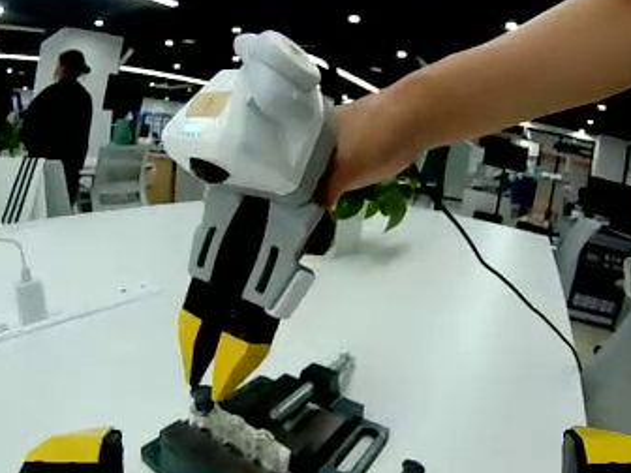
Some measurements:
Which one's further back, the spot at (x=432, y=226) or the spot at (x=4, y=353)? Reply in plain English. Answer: The spot at (x=432, y=226), by depth.
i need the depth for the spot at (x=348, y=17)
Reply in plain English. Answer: Somewhere near 4.71 metres.
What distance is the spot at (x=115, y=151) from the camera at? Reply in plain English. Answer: Roughly 2.87 metres.
